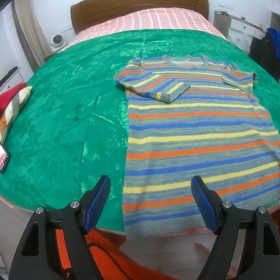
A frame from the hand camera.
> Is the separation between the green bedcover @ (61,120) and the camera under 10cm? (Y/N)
N
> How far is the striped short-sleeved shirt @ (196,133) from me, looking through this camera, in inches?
8.9in
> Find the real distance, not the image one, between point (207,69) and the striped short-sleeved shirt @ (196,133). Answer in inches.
11.3in
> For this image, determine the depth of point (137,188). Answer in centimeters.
19.1cm
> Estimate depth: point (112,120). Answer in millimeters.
269mm
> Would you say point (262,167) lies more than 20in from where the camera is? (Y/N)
N
